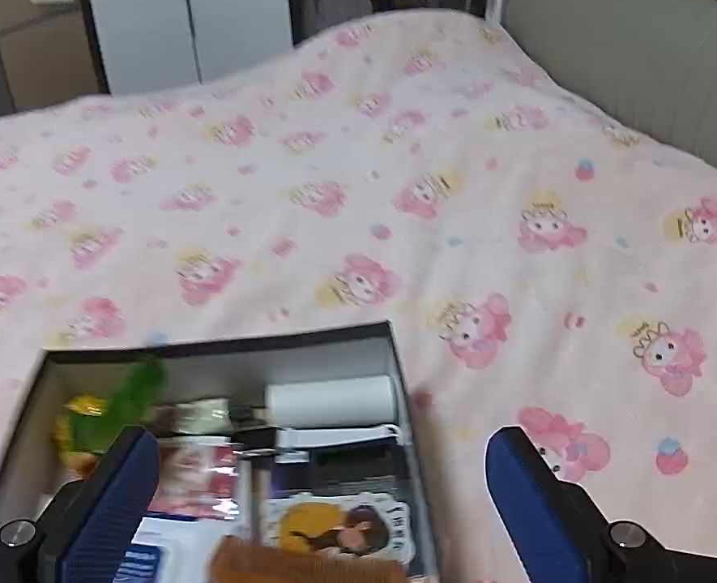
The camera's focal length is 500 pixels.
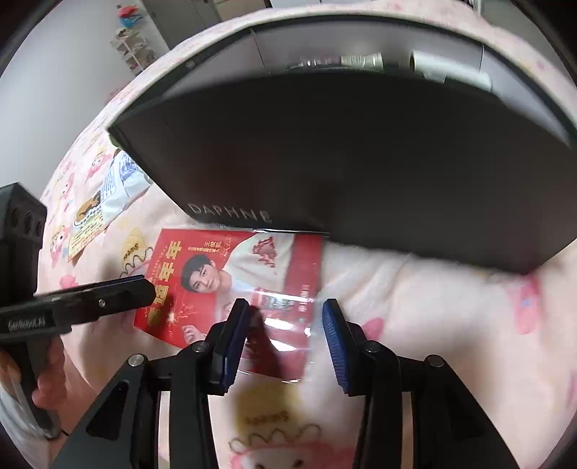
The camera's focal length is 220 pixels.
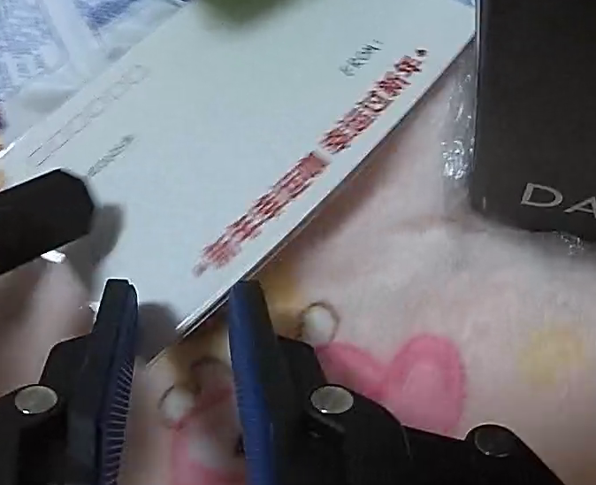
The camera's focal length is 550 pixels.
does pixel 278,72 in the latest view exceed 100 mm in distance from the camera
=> yes
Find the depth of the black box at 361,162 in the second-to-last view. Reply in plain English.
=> 70 mm.
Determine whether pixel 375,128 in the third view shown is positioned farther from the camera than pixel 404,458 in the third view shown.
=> yes
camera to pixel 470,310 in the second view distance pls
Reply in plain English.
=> 96 mm or so.
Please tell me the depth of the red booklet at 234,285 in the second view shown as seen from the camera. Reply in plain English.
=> Close to 142 mm.
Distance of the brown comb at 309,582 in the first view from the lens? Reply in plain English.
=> I'd estimate 266 mm.
